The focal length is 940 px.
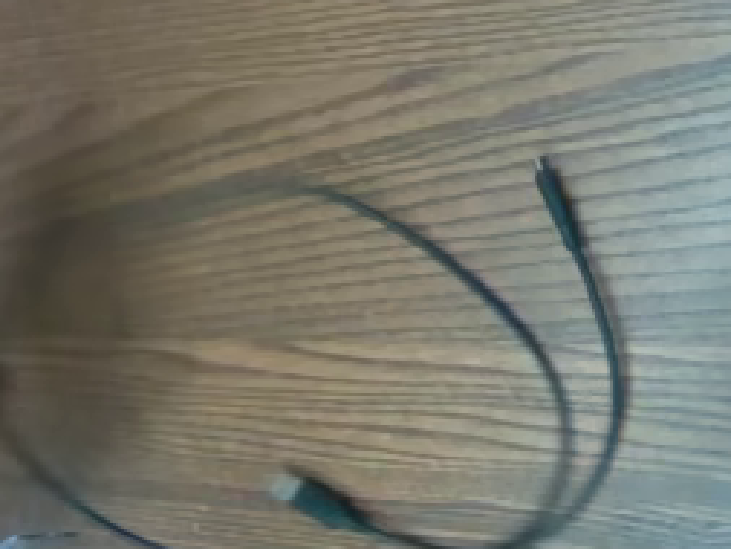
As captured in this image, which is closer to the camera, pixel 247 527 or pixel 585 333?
pixel 585 333

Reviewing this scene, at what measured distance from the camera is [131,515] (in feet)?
1.684

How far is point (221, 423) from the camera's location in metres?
0.480

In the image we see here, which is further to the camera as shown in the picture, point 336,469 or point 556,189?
point 336,469

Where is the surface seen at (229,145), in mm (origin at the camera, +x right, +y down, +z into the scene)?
(-60, -60, 462)

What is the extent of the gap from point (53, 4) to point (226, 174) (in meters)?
0.132

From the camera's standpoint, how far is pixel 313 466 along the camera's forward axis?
1.494 ft

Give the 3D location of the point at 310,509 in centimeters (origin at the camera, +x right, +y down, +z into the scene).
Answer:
(-2.3, 11.1, 45.8)

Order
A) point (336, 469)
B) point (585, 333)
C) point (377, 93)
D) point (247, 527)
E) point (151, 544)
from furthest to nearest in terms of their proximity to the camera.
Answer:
point (151, 544)
point (247, 527)
point (336, 469)
point (377, 93)
point (585, 333)

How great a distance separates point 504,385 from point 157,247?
19.1 centimetres

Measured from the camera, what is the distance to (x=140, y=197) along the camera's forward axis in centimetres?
49.1

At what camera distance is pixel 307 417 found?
1.491 ft

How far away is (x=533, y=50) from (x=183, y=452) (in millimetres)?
263

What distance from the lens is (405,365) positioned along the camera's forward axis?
42.5 cm

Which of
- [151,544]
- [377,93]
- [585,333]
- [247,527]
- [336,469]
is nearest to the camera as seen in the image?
[585,333]

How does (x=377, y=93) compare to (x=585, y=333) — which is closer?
(x=585, y=333)

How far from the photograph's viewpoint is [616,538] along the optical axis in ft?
1.256

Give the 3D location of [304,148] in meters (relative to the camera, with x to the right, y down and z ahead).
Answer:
(-0.025, -0.057, 0.442)

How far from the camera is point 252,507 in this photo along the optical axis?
0.475m

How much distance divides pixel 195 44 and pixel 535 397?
23.1cm

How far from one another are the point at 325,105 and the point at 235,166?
56 mm

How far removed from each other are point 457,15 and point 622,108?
0.272ft

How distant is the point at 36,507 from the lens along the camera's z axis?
0.546 m
